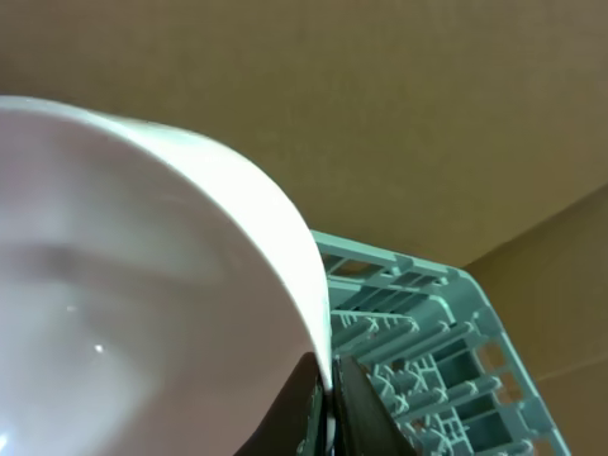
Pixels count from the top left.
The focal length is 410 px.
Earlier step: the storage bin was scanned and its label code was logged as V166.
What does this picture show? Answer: A close-up of a smooth, pale, rounded dish by dark gripper tips, with a pale green slotted rack behind it on a brown surface.
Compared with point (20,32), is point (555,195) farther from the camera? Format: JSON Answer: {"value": true}
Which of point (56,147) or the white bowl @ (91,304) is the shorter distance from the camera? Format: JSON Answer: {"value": "point (56,147)"}
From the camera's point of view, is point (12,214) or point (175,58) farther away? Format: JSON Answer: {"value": "point (175,58)"}
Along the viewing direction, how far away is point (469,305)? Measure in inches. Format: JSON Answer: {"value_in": 17.3}
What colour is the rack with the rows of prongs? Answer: Pale teal green
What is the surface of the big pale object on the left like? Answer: It is smooth and plain, with a few small shiny highlights.
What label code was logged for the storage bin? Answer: The label code logged for the storage bin was V166.
